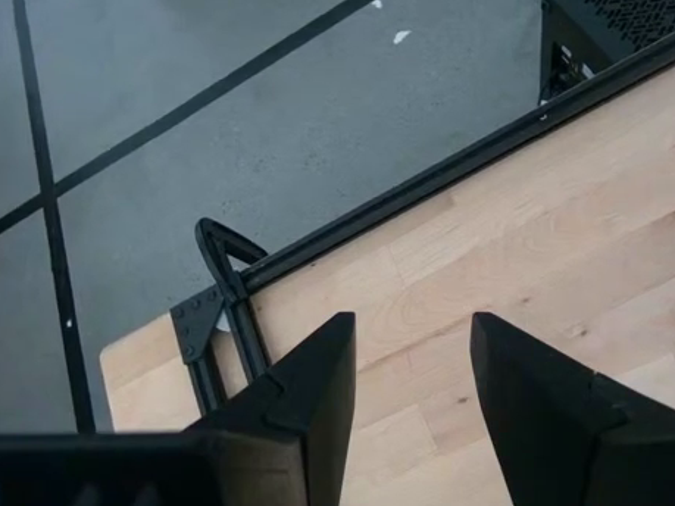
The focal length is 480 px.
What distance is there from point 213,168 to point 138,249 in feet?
1.29

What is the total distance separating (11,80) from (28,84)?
13.8 centimetres

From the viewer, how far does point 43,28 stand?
2355 mm

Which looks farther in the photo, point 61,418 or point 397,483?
point 61,418

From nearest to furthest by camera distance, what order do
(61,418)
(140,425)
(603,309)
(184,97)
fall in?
(603,309) < (140,425) < (61,418) < (184,97)

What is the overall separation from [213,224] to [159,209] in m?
1.37

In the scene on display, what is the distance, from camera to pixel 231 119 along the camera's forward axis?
1747 mm

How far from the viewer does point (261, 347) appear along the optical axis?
45.8 centimetres

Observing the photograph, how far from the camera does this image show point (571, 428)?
2.40 inches

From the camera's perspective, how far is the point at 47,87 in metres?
2.21

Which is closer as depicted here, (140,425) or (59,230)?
(140,425)

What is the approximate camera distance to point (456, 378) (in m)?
0.40

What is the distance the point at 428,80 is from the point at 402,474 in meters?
1.34

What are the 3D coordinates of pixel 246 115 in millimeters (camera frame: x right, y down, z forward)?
(-322, -492, 1730)

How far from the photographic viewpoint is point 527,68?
53.91 inches

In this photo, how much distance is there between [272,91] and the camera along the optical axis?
171.2cm

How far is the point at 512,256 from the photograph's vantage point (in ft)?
1.33

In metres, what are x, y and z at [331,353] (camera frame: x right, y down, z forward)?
(-0.001, 0.017, 0.082)

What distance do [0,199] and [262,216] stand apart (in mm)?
1306

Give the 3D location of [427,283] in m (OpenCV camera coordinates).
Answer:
(0.082, 0.027, 0.427)

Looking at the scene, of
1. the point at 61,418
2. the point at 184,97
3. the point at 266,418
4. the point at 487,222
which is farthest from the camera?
the point at 184,97

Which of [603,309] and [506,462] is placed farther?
[603,309]

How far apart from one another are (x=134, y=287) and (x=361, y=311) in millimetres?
1463
